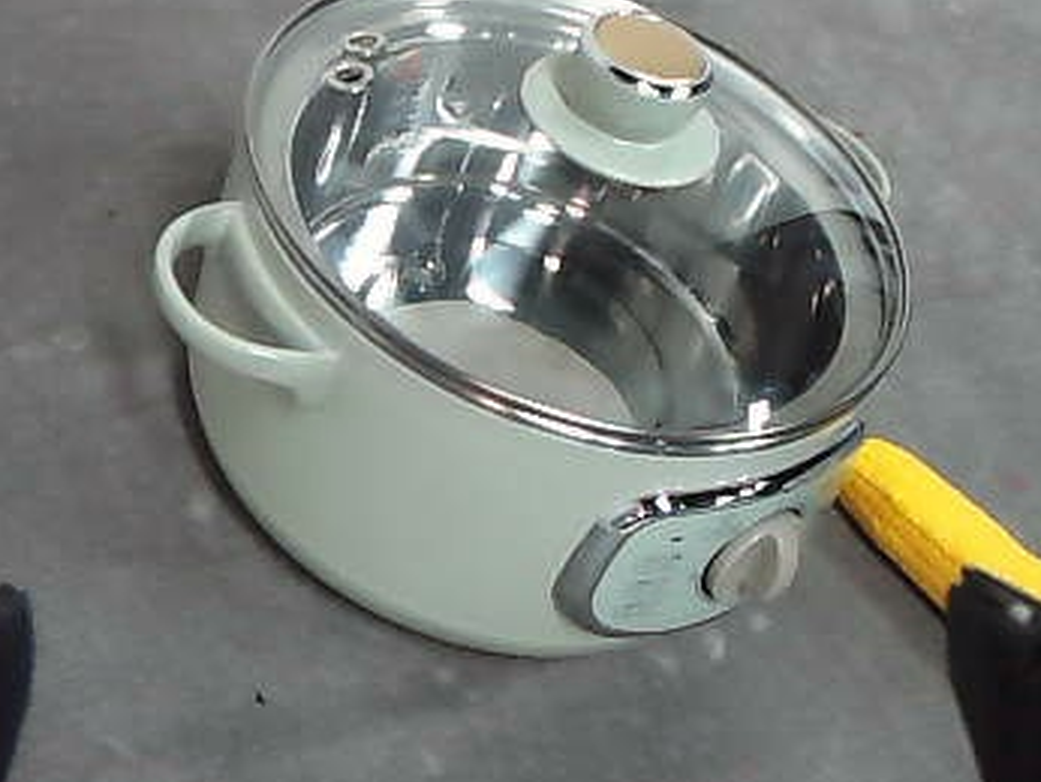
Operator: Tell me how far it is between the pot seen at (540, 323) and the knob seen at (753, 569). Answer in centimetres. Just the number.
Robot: 18.9
